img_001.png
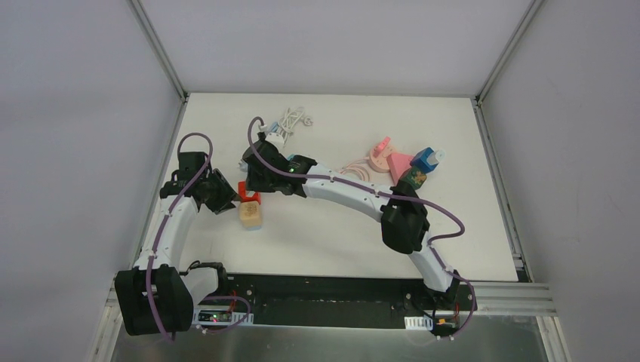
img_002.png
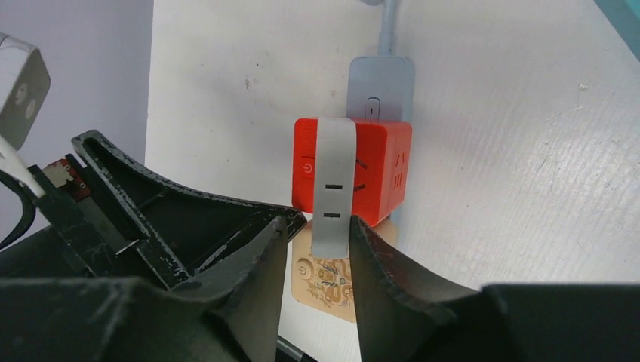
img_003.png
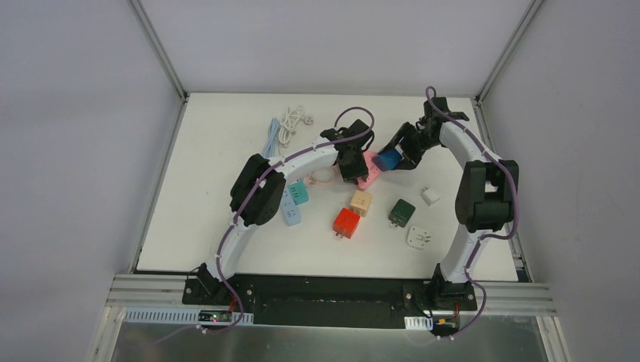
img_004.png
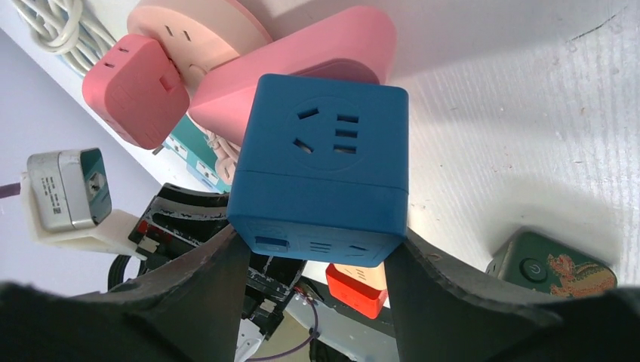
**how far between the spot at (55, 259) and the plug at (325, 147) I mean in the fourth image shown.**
About 81.6 cm.

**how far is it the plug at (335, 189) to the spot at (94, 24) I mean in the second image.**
The distance is about 41.6 cm.

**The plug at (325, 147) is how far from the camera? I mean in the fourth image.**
That's 10.9 cm.

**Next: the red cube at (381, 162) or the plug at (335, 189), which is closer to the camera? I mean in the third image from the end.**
The plug.

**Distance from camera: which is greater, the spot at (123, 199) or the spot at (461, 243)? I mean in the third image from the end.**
My answer is the spot at (461, 243).

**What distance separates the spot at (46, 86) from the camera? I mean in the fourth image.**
The spot at (46, 86) sits about 65.3 cm away.

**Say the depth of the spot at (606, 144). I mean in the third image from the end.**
That's 19.4 cm.

